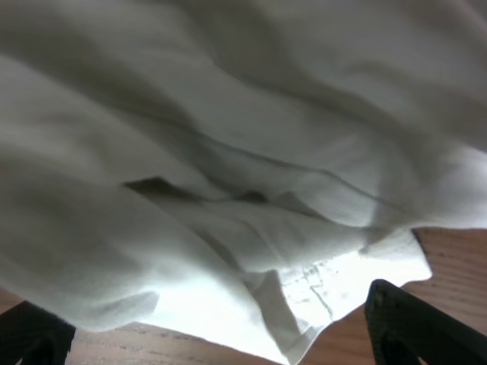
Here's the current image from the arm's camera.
how much left or right till im lined up with the white cloth at (323,120)
(in centimetres) Reply in plain English. Answer: Roughly 3.0 cm right.
Give the along-axis distance from the fingertip plane to the white cloth at (323,120). (in centimetres) Reply in plain English. Answer: Approximately 1.4 cm.
